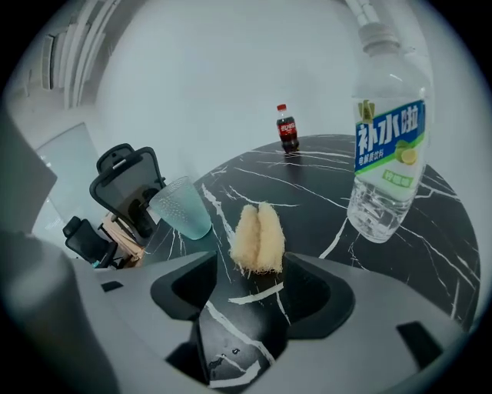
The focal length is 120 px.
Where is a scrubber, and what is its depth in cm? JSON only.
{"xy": [257, 236], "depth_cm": 13.0}
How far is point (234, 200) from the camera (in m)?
0.259
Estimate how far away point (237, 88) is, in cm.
57.4
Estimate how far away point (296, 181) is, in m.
0.234
